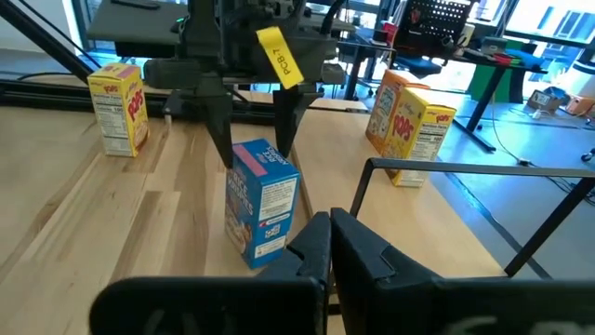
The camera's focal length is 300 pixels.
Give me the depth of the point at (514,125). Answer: 135.6 inches
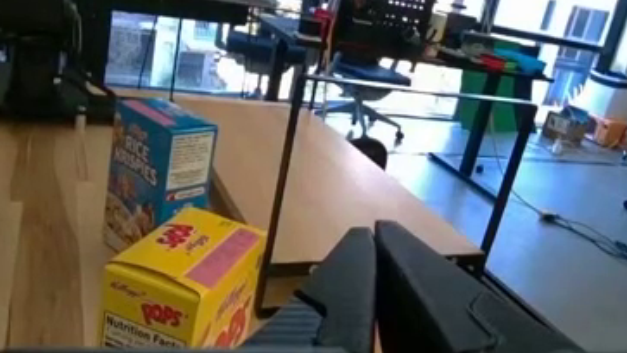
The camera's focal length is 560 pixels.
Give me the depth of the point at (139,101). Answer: 16.8 inches
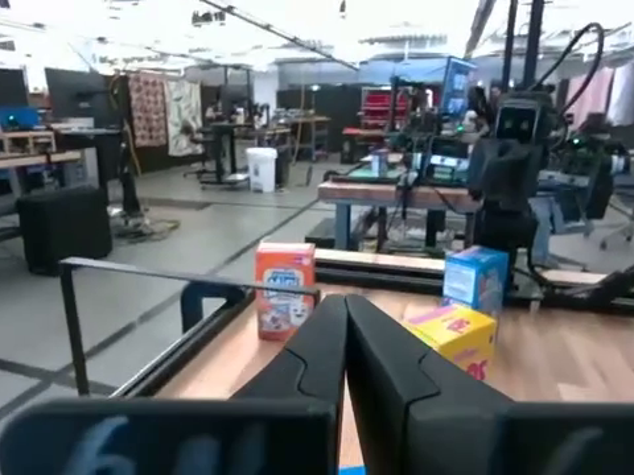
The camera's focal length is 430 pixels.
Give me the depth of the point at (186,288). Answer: 25.3 inches
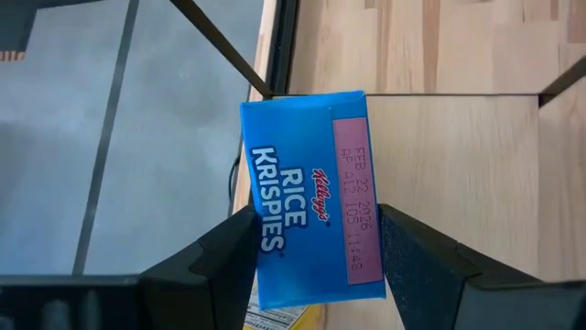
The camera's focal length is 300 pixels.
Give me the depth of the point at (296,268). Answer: 3.8 inches
